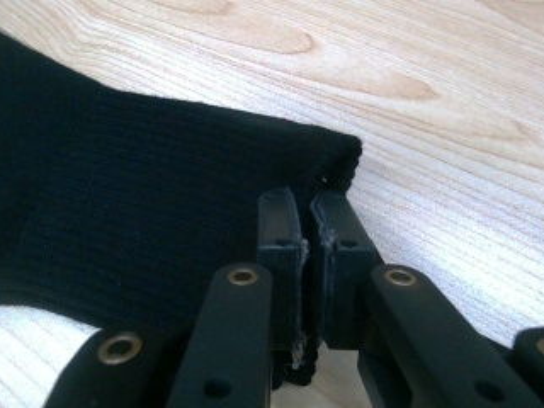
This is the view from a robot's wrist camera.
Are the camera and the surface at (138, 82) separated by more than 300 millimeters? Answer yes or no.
No.
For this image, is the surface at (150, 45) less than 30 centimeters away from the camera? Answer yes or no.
Yes.
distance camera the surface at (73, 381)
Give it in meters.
0.05 meters.
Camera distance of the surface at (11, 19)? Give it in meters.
0.16 meters.
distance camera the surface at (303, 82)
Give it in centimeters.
14 centimeters.
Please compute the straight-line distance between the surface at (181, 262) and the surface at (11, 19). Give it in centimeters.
16 centimeters.
